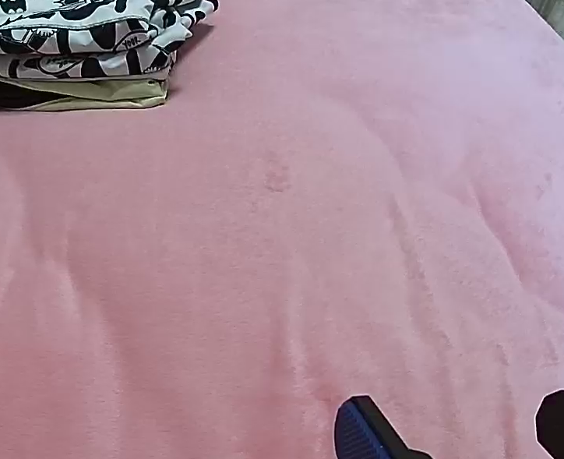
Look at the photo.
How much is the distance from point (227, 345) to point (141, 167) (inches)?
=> 6.9in
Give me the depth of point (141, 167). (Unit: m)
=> 0.384m
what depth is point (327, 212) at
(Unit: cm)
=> 38.7cm
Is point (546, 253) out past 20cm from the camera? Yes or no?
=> Yes
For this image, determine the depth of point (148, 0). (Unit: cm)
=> 40.3cm
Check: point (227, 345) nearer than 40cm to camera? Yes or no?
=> Yes
